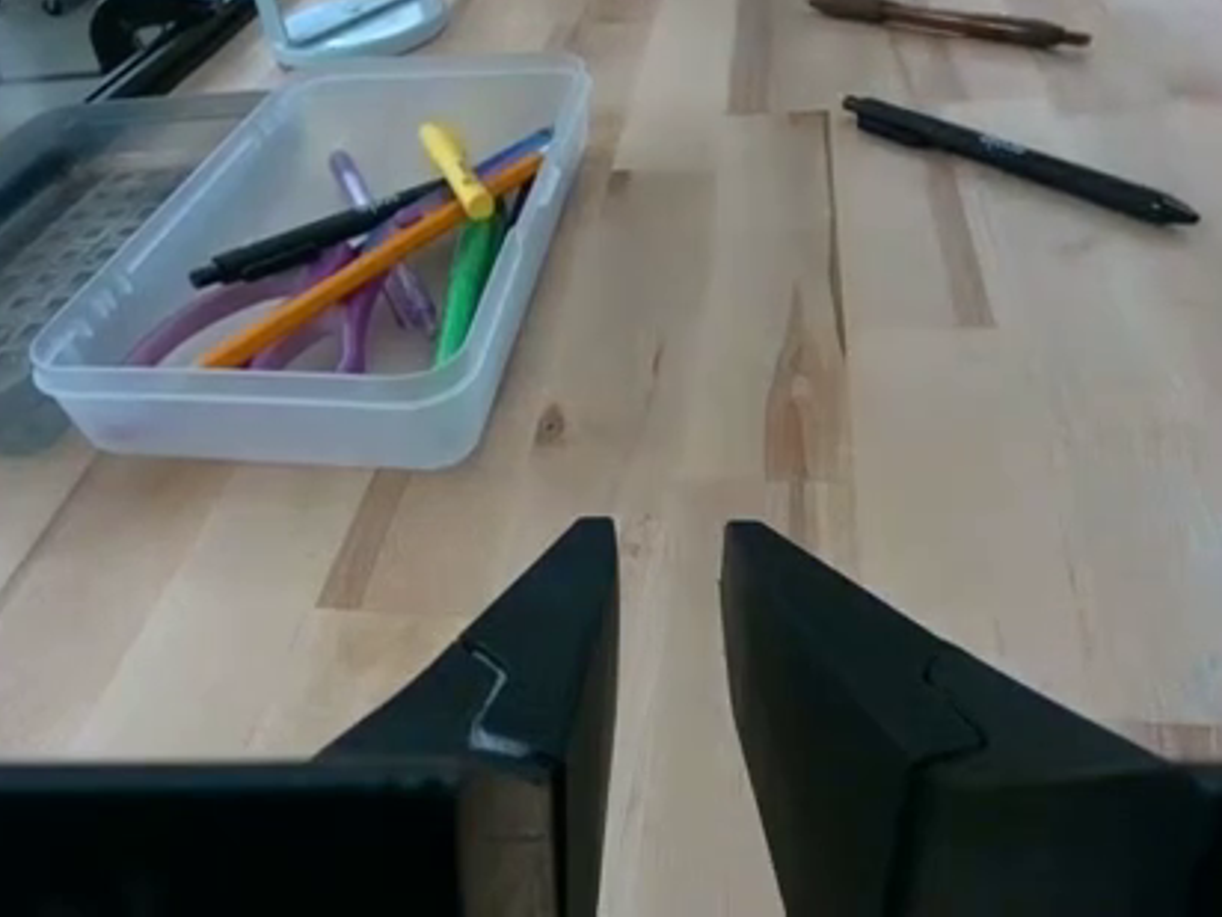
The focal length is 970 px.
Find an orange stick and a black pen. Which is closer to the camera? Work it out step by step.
Orange stick: pixel (318, 298), depth: about 29.6 cm
Black pen: pixel (900, 126), depth: about 37.5 cm
Depths: 29.6 < 37.5
Closer: orange stick
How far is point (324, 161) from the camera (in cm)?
40.9
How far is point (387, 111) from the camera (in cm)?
40.9
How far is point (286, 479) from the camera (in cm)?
27.8
